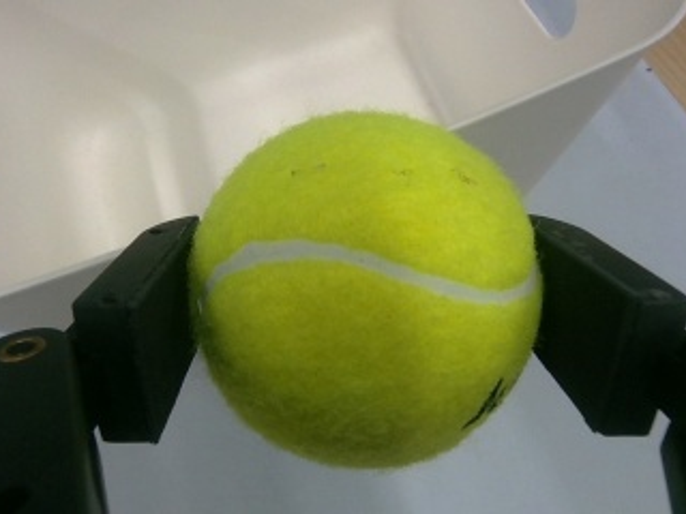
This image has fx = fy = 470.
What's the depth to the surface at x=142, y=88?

11.2 inches

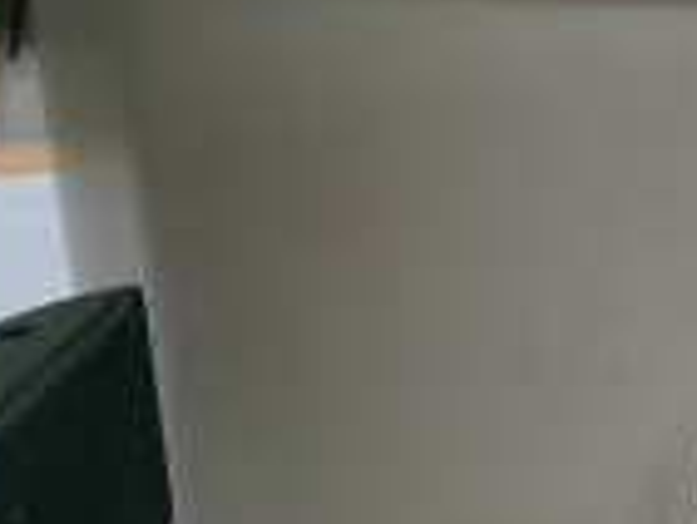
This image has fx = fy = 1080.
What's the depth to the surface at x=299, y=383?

3.7 inches

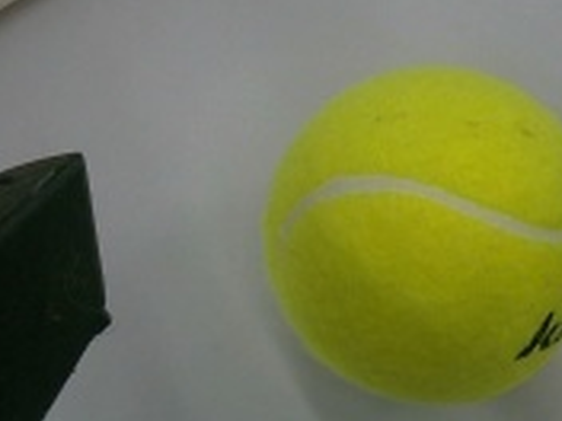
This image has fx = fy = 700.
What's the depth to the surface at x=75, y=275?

3.5 inches

